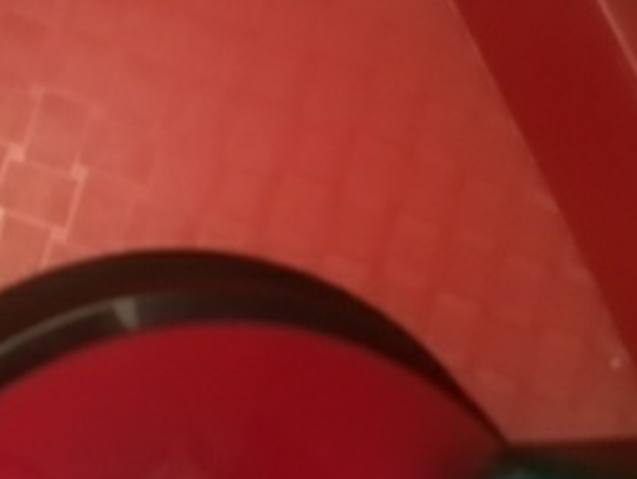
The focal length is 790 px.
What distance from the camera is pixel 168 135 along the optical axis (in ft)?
0.359

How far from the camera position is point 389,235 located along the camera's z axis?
118 millimetres

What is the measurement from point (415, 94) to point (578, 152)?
0.024 meters

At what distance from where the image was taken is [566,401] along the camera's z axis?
0.123 metres

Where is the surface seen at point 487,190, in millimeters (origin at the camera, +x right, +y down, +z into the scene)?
(25, -7, 123)

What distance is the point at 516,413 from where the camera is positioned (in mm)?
121

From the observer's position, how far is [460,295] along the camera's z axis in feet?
0.394

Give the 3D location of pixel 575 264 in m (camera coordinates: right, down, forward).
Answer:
(0.038, 0.004, 0.126)

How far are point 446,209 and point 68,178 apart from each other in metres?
0.055

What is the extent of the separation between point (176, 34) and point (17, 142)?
1.07 inches

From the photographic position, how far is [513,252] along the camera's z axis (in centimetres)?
12.4

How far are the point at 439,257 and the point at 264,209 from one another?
0.027 metres

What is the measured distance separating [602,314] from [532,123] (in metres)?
0.030

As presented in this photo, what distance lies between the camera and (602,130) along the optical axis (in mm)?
117

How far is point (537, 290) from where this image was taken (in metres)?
0.124

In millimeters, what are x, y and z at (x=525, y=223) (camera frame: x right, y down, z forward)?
(30, -2, 125)

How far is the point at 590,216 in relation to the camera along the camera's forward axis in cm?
12.4
